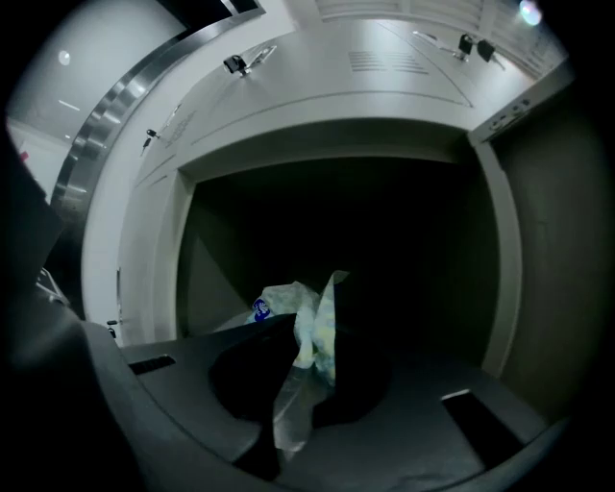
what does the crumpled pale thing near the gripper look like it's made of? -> it looks like thin, crinkly plastic.
Which is the closer of the two, the spot at (179, 258) or the spot at (230, 314)? -> The spot at (179, 258)
Which would the camera see as farther away: the spot at (186, 280) or the spot at (307, 133)? -> The spot at (186, 280)
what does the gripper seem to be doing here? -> it seems to be handling a crumpled, pale item in front of a dark opening.
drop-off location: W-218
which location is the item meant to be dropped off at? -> it's meant to go to W-218.
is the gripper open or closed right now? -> it's hard to tell from this view, since the jaws are mostly lost in the dark.
